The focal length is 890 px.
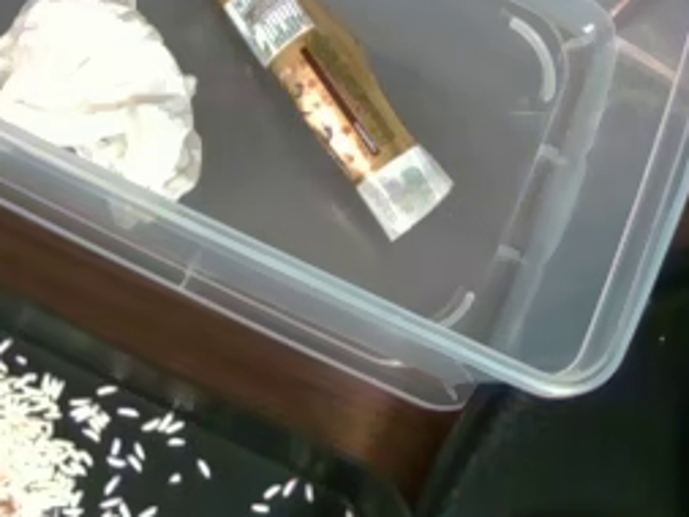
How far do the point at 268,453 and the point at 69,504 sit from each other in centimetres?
6.7

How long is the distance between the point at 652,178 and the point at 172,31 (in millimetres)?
190

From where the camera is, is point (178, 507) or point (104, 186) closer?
point (104, 186)

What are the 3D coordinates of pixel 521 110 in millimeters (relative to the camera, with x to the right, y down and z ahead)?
(74, -62, 361)

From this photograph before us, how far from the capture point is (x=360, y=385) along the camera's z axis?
32.9 centimetres

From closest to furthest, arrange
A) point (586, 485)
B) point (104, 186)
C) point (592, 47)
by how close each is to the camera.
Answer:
point (104, 186) < point (586, 485) < point (592, 47)

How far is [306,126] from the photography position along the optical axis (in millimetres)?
343

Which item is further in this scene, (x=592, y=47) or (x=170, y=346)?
(x=592, y=47)

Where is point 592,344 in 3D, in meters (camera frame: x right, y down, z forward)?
(0.067, 0.023, 0.237)

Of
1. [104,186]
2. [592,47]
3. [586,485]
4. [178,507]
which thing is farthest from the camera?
[592,47]

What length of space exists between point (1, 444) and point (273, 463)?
0.297 ft

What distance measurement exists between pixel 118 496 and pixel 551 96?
0.227 metres

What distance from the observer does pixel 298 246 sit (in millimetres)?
333

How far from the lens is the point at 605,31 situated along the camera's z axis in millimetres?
366

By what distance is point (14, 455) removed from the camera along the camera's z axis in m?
0.302

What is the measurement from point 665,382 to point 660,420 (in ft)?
0.049

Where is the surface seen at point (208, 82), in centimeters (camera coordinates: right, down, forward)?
(-5.2, -6.8, 34.0)

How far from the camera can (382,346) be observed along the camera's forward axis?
31.9 cm

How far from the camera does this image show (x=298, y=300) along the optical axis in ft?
1.012

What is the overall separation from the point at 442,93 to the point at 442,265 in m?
0.071

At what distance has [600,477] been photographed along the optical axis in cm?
33.5

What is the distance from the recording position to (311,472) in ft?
1.029
